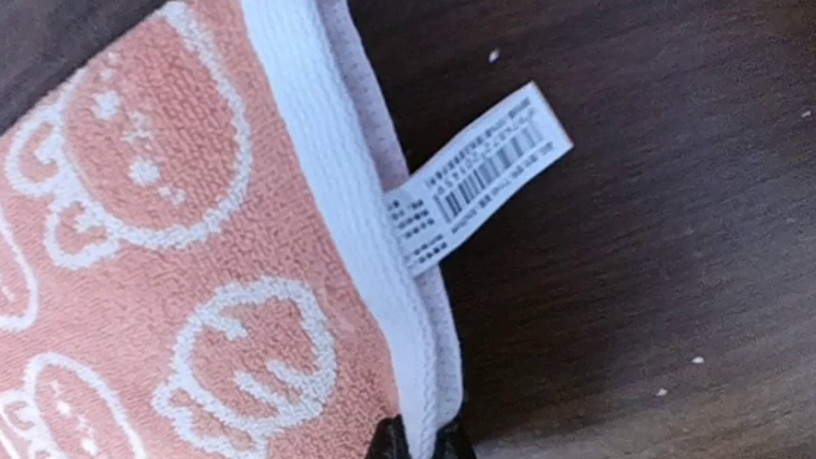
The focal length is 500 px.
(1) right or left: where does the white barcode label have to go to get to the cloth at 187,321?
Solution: left
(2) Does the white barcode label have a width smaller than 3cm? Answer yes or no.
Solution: yes
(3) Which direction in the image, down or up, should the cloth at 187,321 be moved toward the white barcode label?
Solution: up
